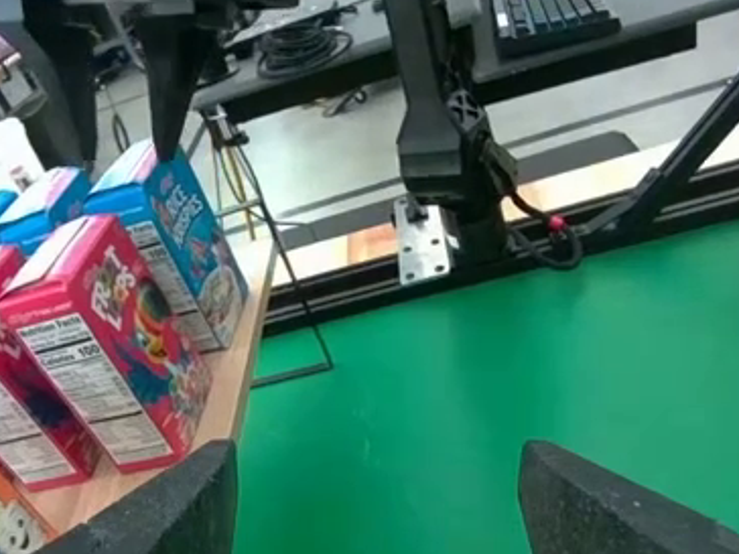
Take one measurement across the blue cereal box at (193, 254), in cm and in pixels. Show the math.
True size: about 12.7 cm
Endpoints: (117, 161), (241, 314)
Apparent size = sqrt((241 - 117)^2 + (314 - 161)^2) = 197 px
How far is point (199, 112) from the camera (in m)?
1.04
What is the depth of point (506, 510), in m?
0.44
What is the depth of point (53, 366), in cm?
32.2
